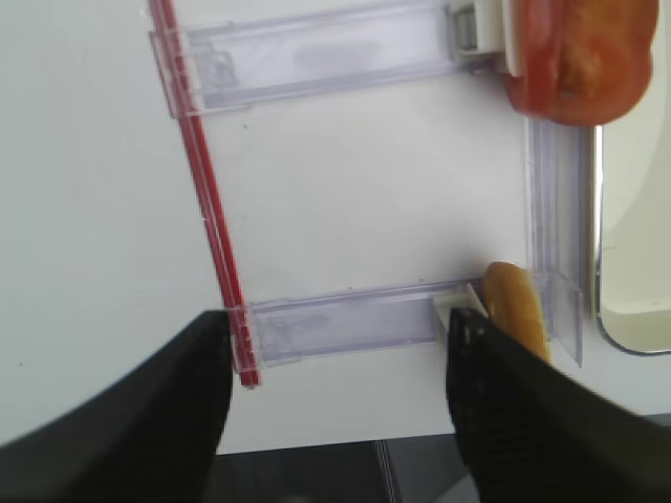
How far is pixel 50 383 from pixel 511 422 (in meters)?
0.296

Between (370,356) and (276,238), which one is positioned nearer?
(276,238)

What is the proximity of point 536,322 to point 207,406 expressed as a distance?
13.7 centimetres

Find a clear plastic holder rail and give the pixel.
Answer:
[346,320]

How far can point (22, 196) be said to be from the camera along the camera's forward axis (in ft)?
0.862

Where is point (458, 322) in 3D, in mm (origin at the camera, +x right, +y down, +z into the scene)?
(26, 20, 109)

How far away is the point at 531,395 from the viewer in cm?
7.9

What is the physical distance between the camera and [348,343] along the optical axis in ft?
0.945

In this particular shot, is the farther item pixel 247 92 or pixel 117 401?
pixel 247 92

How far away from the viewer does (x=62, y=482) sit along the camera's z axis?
0.055 m

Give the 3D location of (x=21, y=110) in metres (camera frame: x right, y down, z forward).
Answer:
(-0.151, -0.056, 0.248)

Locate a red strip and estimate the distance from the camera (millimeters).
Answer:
(204, 200), 261 millimeters

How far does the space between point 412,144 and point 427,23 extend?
0.178ft

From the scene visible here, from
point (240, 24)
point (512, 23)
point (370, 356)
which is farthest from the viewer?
point (370, 356)

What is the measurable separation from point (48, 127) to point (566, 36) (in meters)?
0.234

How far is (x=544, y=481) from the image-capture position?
72 millimetres

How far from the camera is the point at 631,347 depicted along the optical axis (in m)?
0.259

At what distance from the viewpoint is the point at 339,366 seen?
29.3cm

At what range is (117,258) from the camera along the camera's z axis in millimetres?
273
